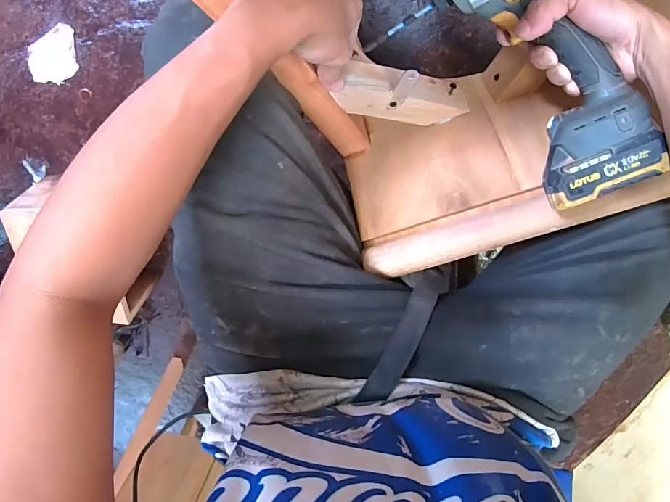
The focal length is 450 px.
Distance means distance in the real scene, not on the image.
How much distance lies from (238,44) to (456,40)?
0.619 meters

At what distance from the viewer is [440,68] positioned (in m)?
0.759

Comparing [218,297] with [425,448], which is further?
[218,297]

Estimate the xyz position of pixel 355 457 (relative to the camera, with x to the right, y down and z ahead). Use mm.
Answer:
(15, 118, 239)

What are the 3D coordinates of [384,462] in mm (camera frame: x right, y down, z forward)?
(32, 122, 239)

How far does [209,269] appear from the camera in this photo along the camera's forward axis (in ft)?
1.197

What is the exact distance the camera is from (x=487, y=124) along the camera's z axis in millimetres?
427

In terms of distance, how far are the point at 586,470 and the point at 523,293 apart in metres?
1.497

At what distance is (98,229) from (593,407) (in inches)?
58.84

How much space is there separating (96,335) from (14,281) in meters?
0.056

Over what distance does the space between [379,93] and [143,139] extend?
252 mm

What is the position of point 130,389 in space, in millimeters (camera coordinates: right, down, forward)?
(-753, 505, 1465)

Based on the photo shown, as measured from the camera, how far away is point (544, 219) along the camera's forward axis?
37.6 centimetres

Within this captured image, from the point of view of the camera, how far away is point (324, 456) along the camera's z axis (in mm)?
235

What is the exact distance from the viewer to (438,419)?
0.285m

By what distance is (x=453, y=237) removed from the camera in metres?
0.407

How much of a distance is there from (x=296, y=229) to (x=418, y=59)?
0.551 metres

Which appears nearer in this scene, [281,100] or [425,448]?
[425,448]

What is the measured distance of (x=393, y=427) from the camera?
10.98 inches

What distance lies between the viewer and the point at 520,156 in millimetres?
401
